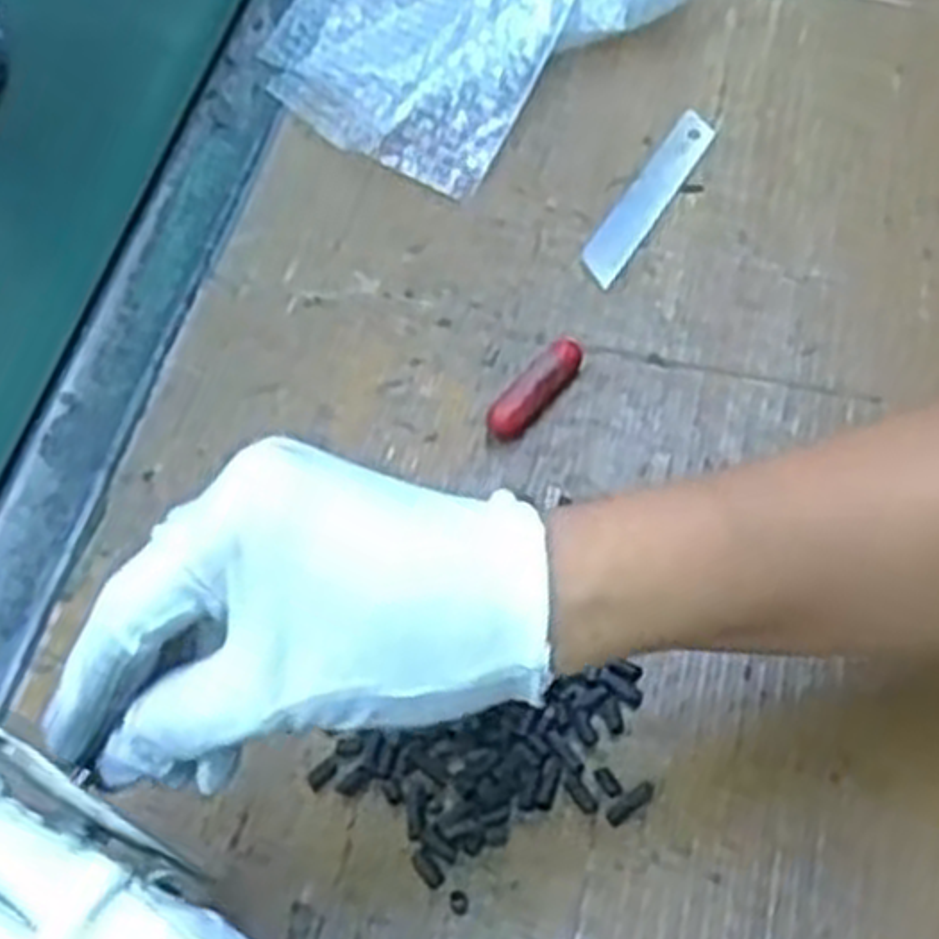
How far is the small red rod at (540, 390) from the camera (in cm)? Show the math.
Opposite edges: (579, 343), (490, 439)
Actual span ≈ 4.9 cm
Span in the image = √((579 − 490)² + (439 − 343)²) = 131 px
Focal length ≈ 1410 px
Depth = focal length × actual span / span in the image = 1410 × 4.9 / 131 = 52.7 cm
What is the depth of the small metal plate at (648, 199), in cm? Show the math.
Opposite edges: (704, 120), (589, 277)
Actual span ≈ 8.0 cm
Span in the image = √((704 − 589)² + (277 − 120)²) = 195 px
Depth = focal length × actual span / span in the image = 1410 × 8.0 / 195 = 57.8 cm
